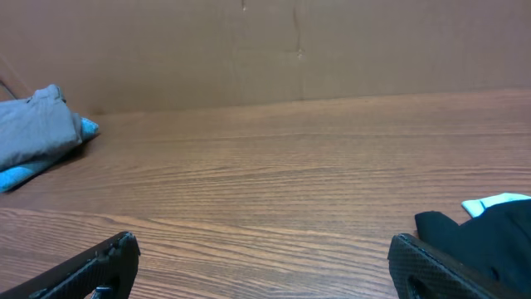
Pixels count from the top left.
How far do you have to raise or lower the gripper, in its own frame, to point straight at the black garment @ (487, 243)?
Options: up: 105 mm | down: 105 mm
down: 105 mm
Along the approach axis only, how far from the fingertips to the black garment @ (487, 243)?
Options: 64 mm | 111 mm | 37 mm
111 mm
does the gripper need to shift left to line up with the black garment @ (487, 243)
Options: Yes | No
No
